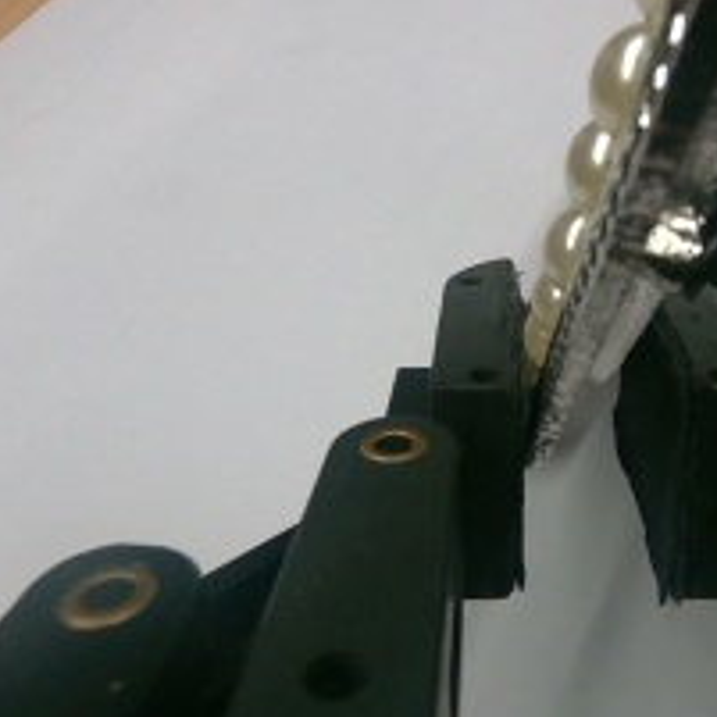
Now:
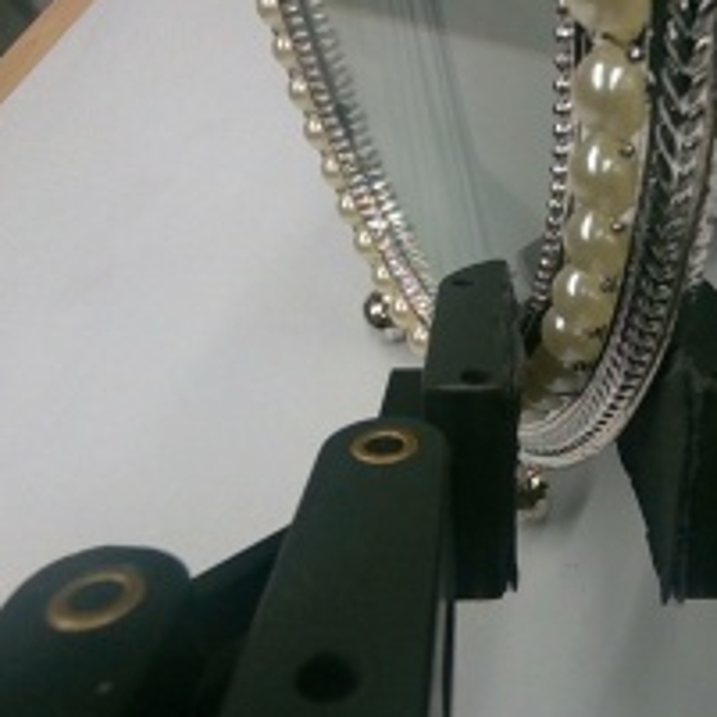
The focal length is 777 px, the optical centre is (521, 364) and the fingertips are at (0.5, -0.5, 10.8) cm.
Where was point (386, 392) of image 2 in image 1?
[636, 341]
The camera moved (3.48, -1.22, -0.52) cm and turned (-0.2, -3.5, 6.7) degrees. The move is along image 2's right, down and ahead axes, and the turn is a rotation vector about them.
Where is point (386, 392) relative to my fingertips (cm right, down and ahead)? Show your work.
Match in image 1: (636, 341)
Lens distortion: small
Corrected for the turn = (636, 341) rotated by (0.2, 3.5, -6.7) degrees = (681, 322)
Shift in x = 681 - 386 = 295 px
Pixels from centre = 681 - 521 = 160 px
Depth = (focal length * move right - pixels from centre * move ahead) / shift = (777 * 3.48 - 160 * (-0.52)) / 295 = (2703.96 - (-83.2)) / 295 = 2787.16 / 295 = 9.4 cm
Right of the camera = (x - centre x) * depth / focal length = (386 - 521) * 9.4 / 777 = -1.6 cm
Down from the camera = (y - centre y) * depth / focal length = (392 - 364) * 9.4 / 777 = 0.3 cm
Offset = (right, down, depth) - fingertips = (-1.6, 0.3, 9.4) - (0.5, -0.5, 10.8) = (-2.1, 0.8, -1.4) cm
Would the fingertips close on that exact spot? maybe
